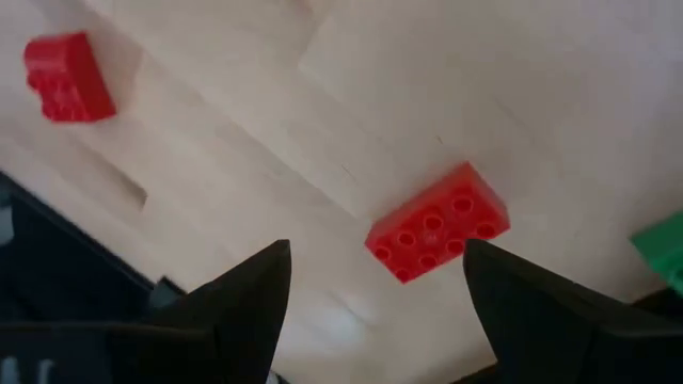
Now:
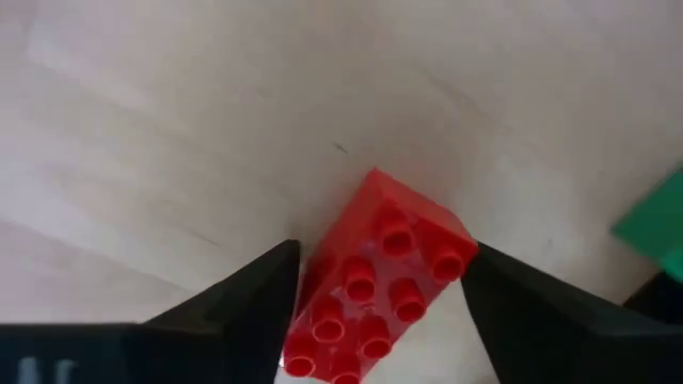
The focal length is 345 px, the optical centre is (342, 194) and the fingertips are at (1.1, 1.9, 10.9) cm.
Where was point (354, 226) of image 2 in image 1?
[441, 192]
